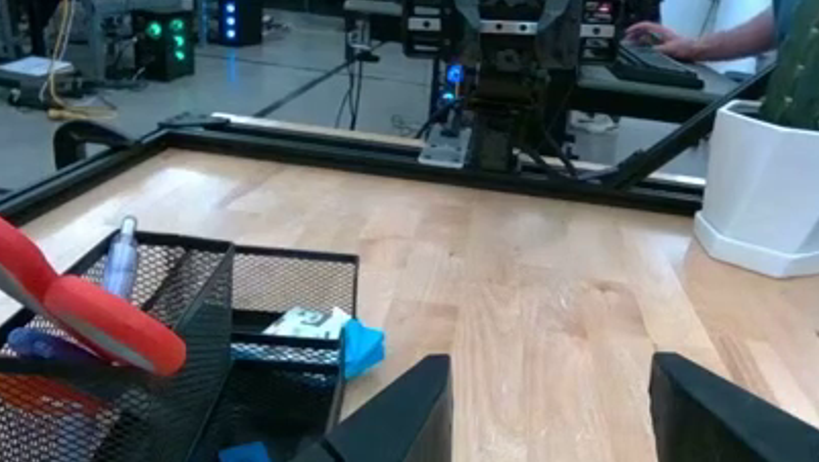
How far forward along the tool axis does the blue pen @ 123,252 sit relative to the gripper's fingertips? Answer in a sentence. Measured along the approach axis, the fingertips are short of the blue pen @ 123,252 by 5.8 inches.
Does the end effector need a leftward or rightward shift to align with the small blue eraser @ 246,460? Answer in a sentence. To reach the small blue eraser @ 246,460, the hand has to go left.
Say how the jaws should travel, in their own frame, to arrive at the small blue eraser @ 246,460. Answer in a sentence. Using the gripper's own axes, the move from the fingertips to the small blue eraser @ 246,460 is 4.7 inches to the left, 5.2 inches down and 6.0 inches forward.
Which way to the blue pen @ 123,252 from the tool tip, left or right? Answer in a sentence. The side of the gripper that the blue pen @ 123,252 is on is the left.
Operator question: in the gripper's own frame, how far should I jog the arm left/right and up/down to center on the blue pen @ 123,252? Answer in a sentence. To line the gripper up with the blue pen @ 123,252 in its own frame, it should move 6.0 inches to the left and 1.2 inches down.
